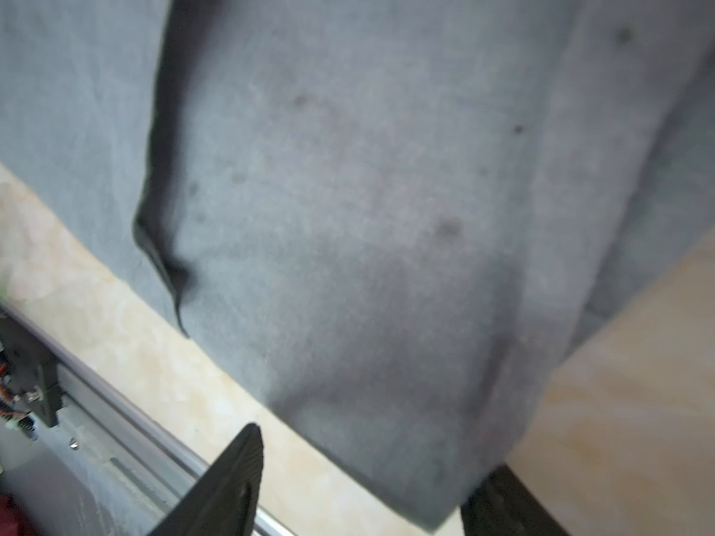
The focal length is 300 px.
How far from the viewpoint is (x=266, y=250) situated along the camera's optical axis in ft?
0.270

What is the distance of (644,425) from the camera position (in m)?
0.073

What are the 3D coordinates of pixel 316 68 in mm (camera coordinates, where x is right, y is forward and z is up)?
(-9, 66, 41)

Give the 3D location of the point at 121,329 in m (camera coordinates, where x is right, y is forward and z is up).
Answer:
(-0.144, 0.181, -0.035)

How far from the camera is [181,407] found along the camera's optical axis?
0.554ft

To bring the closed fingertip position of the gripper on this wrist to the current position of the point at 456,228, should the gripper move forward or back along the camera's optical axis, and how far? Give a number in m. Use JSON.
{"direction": "back", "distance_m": 0.028}

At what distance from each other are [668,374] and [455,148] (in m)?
0.069

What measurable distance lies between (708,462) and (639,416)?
0.015m

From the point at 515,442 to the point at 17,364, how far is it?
1.227ft

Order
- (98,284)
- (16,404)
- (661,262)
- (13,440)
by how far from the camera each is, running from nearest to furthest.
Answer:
1. (661,262)
2. (98,284)
3. (16,404)
4. (13,440)

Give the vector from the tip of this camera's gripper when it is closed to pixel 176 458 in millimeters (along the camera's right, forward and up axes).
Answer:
(-110, 90, -60)

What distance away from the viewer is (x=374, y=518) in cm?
11.9

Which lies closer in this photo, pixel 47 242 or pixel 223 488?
pixel 223 488

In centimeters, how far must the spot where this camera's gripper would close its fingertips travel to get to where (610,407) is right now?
7.0

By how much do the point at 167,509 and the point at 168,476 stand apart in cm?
2.6

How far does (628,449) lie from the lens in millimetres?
75

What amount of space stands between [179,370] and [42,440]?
0.906 feet

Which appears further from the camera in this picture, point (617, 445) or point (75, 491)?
point (75, 491)

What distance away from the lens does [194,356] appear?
0.151m

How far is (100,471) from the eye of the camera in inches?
9.30

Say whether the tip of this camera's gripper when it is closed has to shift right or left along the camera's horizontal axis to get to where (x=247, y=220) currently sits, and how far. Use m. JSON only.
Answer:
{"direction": "left", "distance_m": 0.028}

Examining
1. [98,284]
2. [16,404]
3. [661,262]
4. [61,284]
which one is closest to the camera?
[661,262]

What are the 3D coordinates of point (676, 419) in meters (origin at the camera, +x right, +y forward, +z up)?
(0.074, 0.070, -0.033)

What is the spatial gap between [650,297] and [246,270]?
100 millimetres

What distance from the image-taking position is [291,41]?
67 millimetres

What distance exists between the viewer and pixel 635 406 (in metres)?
0.073

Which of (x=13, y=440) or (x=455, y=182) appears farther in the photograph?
(x=13, y=440)
